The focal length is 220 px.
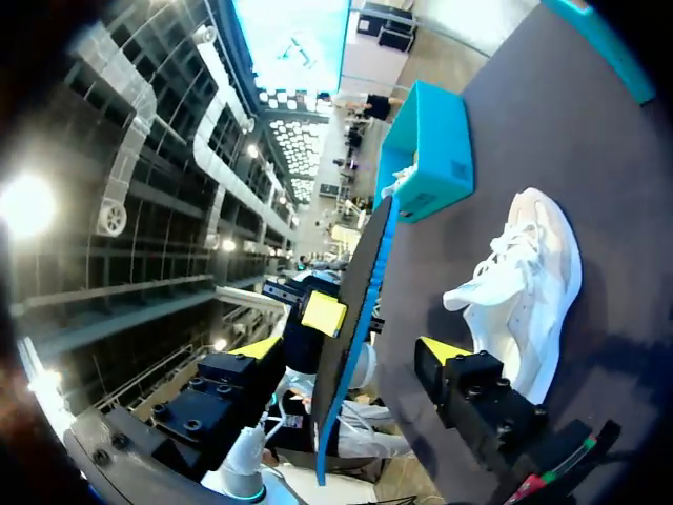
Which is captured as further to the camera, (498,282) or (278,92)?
(278,92)

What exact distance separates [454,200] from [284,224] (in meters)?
7.409

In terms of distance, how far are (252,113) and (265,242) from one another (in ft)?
14.777

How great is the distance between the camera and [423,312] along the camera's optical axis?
567mm

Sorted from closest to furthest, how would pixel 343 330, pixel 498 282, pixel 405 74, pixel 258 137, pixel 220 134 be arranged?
1. pixel 343 330
2. pixel 498 282
3. pixel 405 74
4. pixel 220 134
5. pixel 258 137

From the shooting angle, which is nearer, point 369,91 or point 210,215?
point 369,91

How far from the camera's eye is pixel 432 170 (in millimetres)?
391

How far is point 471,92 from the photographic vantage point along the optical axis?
0.387 m

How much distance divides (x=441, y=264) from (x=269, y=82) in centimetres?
180.8

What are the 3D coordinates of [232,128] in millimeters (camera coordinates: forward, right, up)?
(5040, -3489, 3836)

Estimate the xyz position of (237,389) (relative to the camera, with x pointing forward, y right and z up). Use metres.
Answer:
(0.064, -0.043, -0.049)

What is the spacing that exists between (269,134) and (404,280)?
771.7 centimetres

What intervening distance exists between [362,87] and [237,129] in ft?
12.658

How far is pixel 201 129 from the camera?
3.670m

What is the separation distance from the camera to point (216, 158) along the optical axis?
4.635 metres

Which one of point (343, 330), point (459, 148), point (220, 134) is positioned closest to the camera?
point (343, 330)

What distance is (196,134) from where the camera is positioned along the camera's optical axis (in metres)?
3.556

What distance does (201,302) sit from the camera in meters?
5.117

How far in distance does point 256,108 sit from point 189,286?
5.836m

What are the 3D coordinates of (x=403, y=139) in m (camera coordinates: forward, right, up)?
(0.695, 0.186, 0.426)

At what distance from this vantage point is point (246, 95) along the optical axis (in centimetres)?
471.3

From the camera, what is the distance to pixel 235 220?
6385mm

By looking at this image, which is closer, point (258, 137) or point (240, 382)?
point (240, 382)
